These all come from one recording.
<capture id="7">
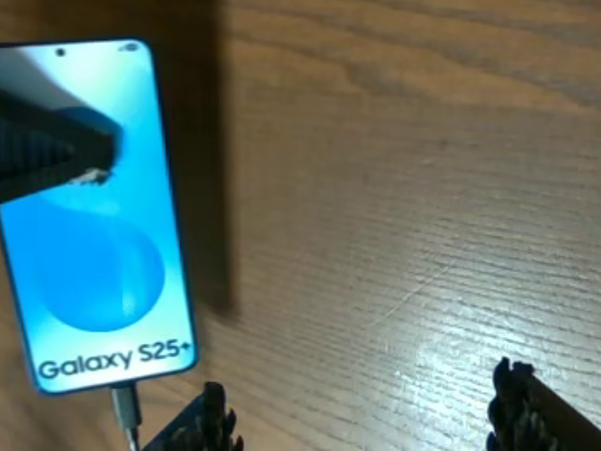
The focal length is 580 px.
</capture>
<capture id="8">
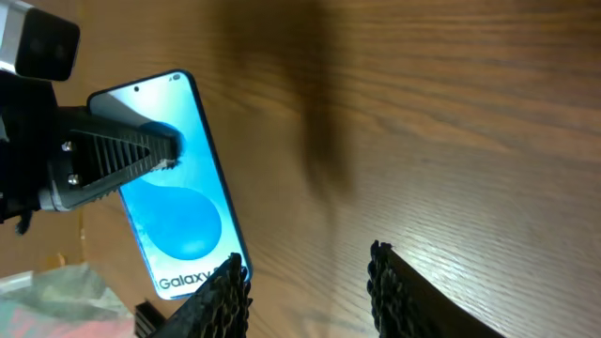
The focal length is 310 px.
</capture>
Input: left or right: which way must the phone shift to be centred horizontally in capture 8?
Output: right
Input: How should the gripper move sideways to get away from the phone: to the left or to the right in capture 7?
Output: right
